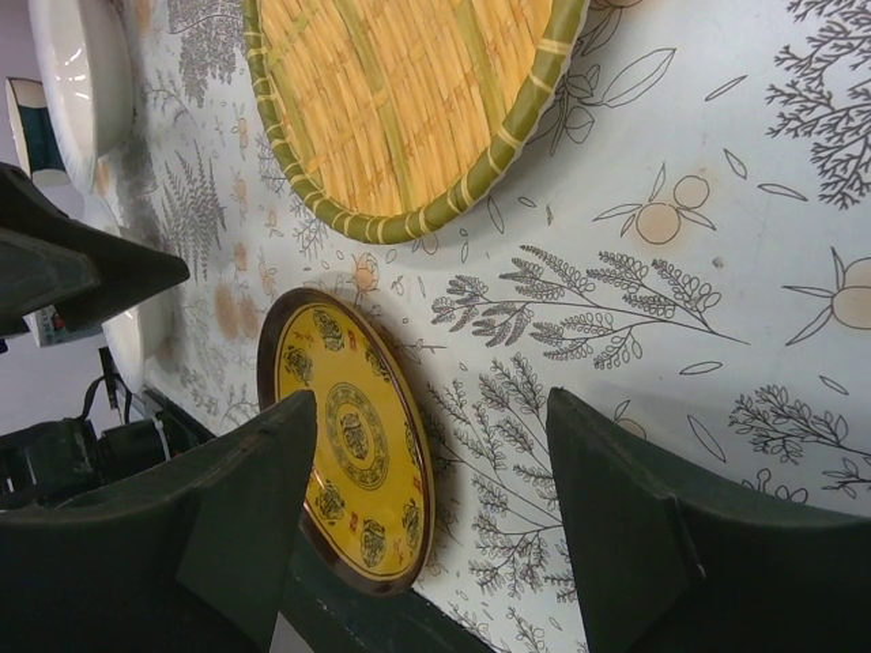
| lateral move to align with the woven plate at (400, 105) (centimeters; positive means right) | -1.1 |
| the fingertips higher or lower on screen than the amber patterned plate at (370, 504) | higher |
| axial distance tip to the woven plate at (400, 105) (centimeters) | 9.6 |
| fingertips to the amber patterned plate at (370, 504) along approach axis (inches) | 1.0 |
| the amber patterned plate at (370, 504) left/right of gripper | left |
